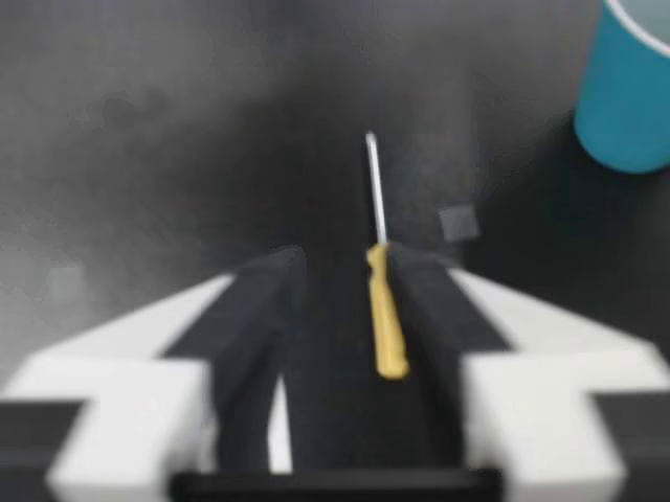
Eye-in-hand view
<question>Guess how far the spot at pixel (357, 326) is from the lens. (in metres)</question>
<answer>~0.345m</answer>
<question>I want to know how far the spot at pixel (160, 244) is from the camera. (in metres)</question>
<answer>~0.366m</answer>
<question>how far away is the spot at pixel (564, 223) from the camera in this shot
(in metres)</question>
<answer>~0.360m</answer>
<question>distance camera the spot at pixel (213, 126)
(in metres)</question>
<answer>~0.391m</answer>
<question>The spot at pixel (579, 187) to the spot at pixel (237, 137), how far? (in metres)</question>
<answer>~0.195m</answer>
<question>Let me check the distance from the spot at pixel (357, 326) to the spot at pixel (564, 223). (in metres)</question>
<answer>~0.126m</answer>
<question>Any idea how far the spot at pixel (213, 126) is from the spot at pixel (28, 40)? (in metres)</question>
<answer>~0.139m</answer>
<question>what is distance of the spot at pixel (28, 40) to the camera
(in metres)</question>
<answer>~0.420m</answer>
